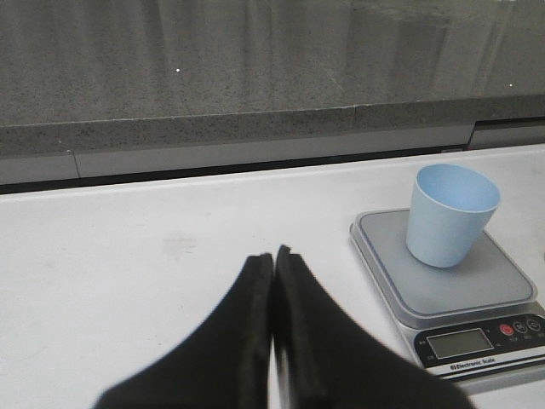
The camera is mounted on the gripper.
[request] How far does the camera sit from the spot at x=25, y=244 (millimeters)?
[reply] 473 millimeters
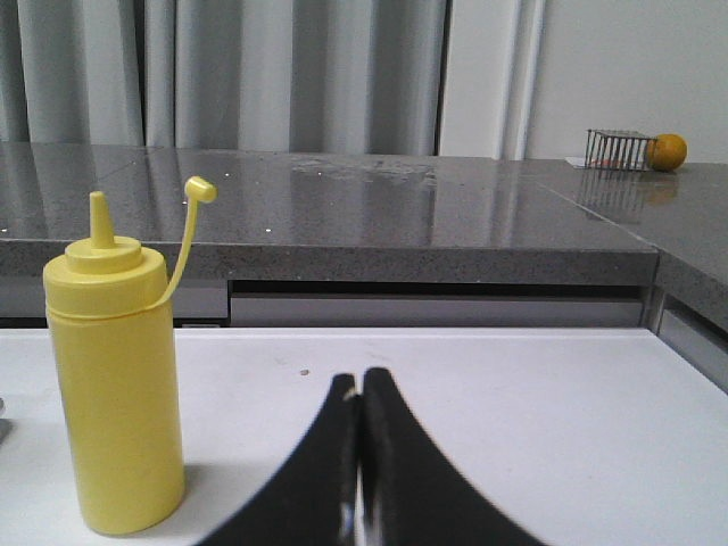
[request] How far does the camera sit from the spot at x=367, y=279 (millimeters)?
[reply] 583 millimeters
